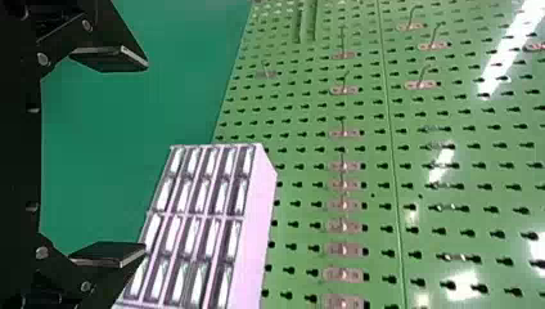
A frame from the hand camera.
Question: Quick one: depth of the spot at pixel (75, 247)? A rough figure will do.
Answer: 42 cm.

Question: Which one is closer to the lens, the spot at pixel (289, 50) or the spot at pixel (193, 41), in this image?
Answer: The spot at pixel (193, 41).

Question: Please tell me the depth of the spot at pixel (399, 179) as seen from the camera. A rough figure will do.
Answer: 62 cm.

